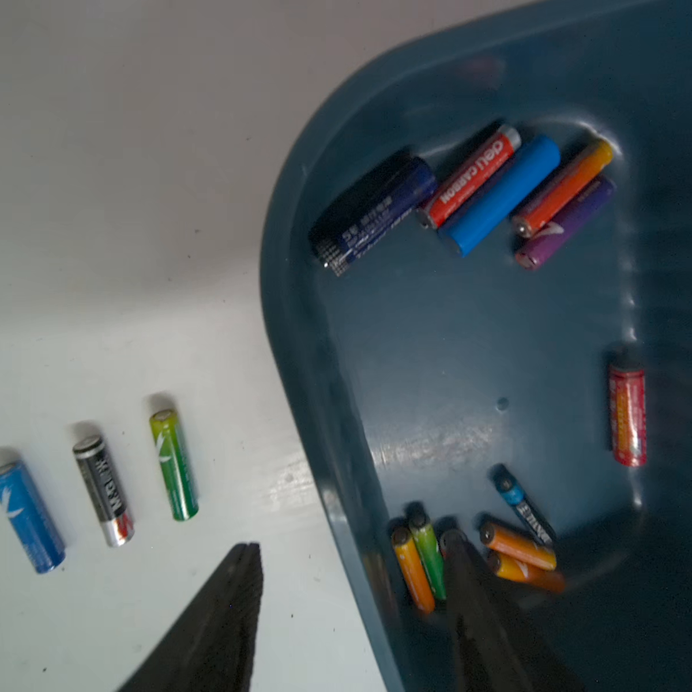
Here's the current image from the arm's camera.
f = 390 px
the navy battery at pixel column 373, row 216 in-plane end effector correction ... 0.5 cm right; 6.4 cm up
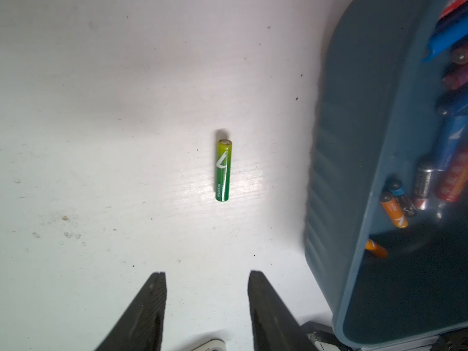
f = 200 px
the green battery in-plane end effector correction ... 0.9 cm right; 2.2 cm up
